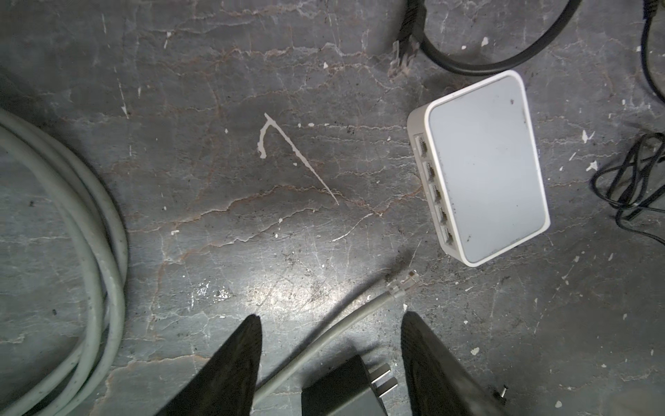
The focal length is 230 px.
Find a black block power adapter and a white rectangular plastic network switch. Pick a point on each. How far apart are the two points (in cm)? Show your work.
Black block power adapter: pixel (338, 392), depth ≈ 15.5 cm
White rectangular plastic network switch: pixel (482, 169), depth ≈ 14.5 cm
Difference in the image plane ≈ 16.5 cm
Depth difference = 15.5 - 14.5 = 1.0 cm
Total distance = √(difference in the image plane² + depth difference²) = √(16.5² + 1.0²) = 16.5 cm
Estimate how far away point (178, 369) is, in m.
0.15
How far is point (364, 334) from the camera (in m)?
0.17
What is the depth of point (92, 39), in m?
0.12
